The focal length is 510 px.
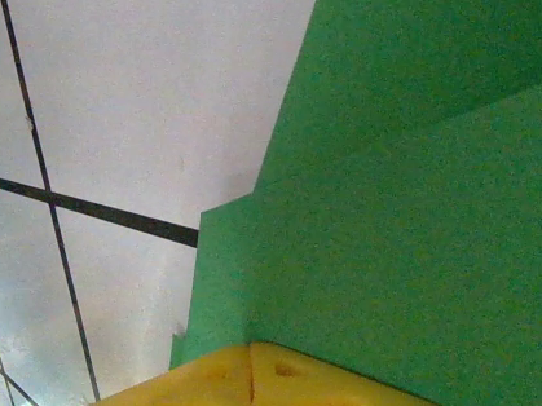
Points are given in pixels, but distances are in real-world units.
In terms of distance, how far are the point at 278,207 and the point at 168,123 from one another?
30 mm

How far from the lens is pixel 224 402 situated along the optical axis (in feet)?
0.228

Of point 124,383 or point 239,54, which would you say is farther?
point 124,383

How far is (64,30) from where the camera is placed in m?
0.107

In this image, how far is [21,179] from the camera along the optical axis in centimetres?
14.8

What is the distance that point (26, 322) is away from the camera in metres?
0.187

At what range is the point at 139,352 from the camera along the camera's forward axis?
128 mm

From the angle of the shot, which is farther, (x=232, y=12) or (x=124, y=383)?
(x=124, y=383)

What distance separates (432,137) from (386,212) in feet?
0.037

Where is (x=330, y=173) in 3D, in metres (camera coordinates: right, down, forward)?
(0.008, -0.004, 0.067)

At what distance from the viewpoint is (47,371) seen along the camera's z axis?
0.187 meters

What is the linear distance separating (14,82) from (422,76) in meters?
0.116

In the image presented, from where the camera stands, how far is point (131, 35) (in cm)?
9.1

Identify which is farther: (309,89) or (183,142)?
(183,142)

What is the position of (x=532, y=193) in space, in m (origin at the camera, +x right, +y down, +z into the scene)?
(0.026, -0.001, 0.051)

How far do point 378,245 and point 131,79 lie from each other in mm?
58

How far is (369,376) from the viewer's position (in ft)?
0.248

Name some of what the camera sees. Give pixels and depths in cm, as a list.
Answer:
- folded green paper [475,201]: 5.5 cm
